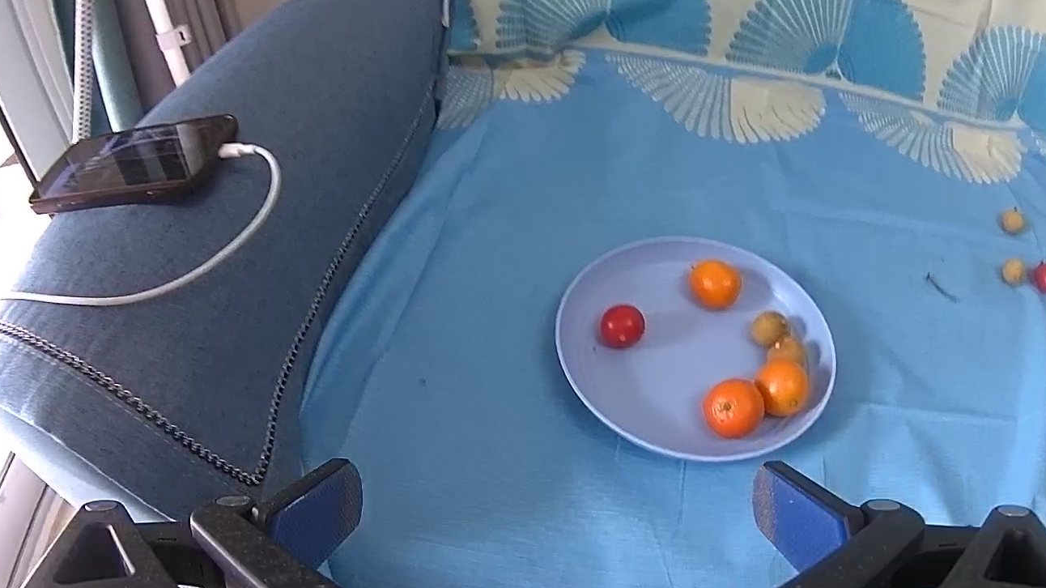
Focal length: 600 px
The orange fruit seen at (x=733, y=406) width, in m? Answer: 0.037 m, roughly.
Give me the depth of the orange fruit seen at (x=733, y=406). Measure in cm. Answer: Close to 34.9 cm.
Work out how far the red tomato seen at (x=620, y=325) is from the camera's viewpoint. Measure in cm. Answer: Around 40.0 cm.
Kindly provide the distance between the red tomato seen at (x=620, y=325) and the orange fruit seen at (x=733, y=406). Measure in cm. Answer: About 9.5 cm, straight-line.
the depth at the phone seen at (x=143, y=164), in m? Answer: It's 0.294 m away.
